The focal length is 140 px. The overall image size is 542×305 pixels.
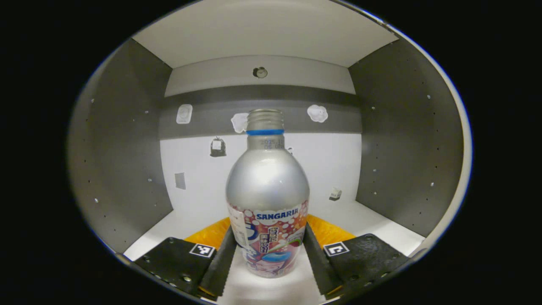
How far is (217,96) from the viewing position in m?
0.224

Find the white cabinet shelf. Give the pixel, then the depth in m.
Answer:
(372,224), 0.172 m

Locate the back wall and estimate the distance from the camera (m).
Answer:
(338, 160), 0.271 m

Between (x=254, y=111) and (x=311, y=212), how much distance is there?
0.896 ft

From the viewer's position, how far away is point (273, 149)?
90mm

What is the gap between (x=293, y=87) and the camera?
0.239m

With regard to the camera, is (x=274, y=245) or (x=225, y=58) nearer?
(x=274, y=245)

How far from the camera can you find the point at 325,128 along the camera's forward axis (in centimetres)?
25.6

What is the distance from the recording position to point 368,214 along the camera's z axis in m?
0.211

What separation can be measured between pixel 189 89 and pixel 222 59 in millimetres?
105

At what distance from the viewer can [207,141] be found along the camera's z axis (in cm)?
23.2

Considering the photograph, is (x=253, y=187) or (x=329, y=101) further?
(x=329, y=101)

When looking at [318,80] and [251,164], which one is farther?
[318,80]

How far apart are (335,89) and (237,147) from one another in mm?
259

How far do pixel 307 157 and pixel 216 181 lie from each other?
0.186 metres

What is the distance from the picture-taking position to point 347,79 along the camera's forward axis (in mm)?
251

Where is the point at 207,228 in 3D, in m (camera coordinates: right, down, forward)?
(-0.060, 0.079, 0.101)

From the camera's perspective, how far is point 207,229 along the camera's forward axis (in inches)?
3.86

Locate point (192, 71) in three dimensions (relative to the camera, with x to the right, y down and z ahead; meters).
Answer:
(-0.174, -0.210, 0.209)

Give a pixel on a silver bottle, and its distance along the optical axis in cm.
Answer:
[266, 186], 7.7 cm
